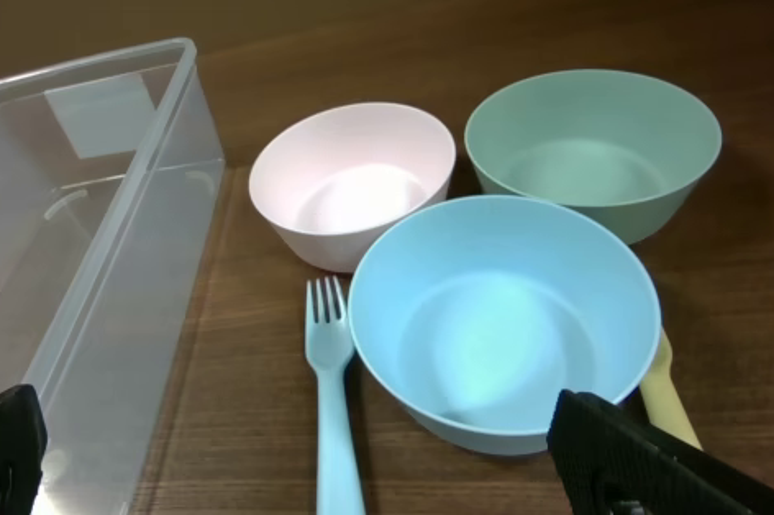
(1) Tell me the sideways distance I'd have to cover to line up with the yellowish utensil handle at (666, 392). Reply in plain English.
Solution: The sideways correction needed to align the end effector with the yellowish utensil handle at (666, 392) is 14.5 cm to the right.
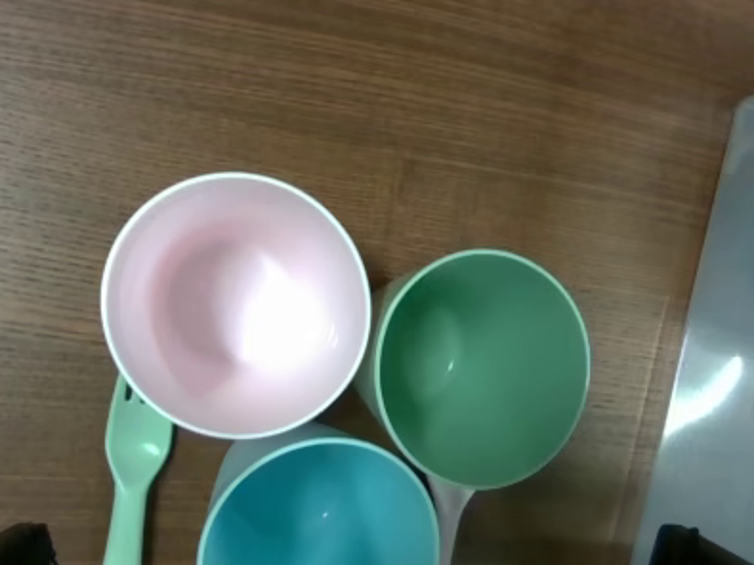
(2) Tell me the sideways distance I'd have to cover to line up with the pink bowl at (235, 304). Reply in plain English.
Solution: The sideways correction needed to align the end effector with the pink bowl at (235, 304) is 4.9 cm to the left.
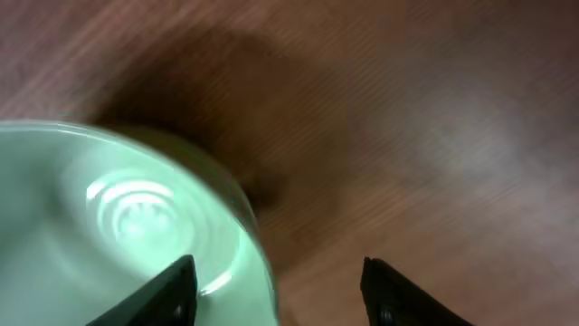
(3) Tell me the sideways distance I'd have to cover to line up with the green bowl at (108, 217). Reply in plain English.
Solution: The sideways correction needed to align the end effector with the green bowl at (108, 217) is 8.1 cm to the left.
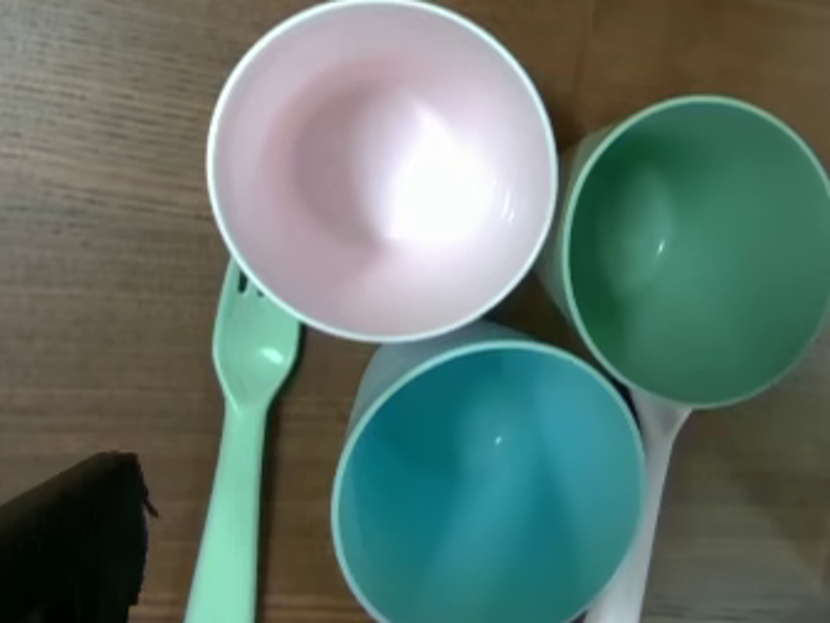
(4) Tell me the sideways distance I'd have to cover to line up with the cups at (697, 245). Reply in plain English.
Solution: The sideways correction needed to align the end effector with the cups at (697, 245) is 5.4 cm to the right.
